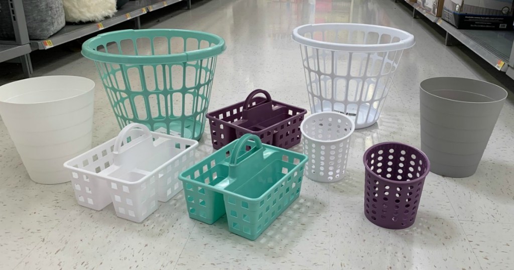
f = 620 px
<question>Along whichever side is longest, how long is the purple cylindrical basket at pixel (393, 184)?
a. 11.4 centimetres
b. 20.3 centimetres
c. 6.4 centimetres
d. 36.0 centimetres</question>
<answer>b</answer>
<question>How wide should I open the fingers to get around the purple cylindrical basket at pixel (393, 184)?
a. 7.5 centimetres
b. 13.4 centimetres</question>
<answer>b</answer>
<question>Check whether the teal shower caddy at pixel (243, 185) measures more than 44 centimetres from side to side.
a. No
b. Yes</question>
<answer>a</answer>
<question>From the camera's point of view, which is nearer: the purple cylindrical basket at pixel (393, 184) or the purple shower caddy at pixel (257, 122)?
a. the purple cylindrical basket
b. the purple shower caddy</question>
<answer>a</answer>
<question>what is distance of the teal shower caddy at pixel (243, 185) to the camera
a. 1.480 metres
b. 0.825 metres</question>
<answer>a</answer>
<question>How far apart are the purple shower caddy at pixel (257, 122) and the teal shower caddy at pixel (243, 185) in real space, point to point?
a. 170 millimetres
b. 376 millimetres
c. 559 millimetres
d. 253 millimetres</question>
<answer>b</answer>
